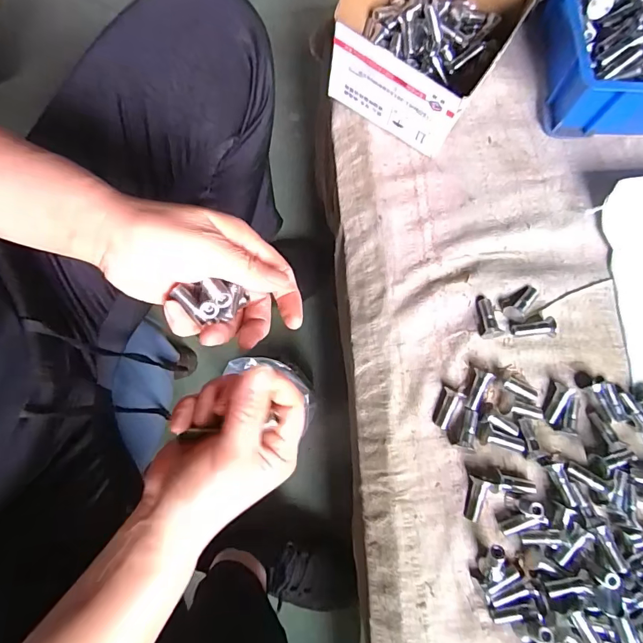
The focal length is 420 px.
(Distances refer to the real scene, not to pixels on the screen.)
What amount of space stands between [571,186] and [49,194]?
0.447 meters

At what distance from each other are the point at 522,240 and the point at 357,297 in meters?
0.170

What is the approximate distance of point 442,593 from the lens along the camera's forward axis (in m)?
0.332

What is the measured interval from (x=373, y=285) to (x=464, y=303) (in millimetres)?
85

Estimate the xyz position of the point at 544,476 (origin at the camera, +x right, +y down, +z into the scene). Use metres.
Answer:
(0.190, 0.132, 0.357)

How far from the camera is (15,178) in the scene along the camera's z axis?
0.749 ft

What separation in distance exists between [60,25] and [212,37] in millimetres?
749

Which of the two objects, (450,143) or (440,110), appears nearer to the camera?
(440,110)

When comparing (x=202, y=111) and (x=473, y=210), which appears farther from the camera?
(x=473, y=210)

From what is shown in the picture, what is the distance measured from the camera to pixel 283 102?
776mm

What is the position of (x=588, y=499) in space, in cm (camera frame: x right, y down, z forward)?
(22.0, 14.7, 34.5)

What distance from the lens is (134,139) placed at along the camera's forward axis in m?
0.374

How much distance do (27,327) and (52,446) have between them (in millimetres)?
105

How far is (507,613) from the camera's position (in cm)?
32.8

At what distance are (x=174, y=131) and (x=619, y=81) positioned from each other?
1.285 ft

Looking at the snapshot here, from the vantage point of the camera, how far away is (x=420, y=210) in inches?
16.13

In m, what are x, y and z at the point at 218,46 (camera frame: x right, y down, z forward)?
(-0.083, -0.222, 0.337)

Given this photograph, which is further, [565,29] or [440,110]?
[565,29]

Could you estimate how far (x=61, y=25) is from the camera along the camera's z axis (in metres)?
0.832

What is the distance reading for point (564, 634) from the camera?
317mm

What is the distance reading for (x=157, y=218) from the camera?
0.745 ft
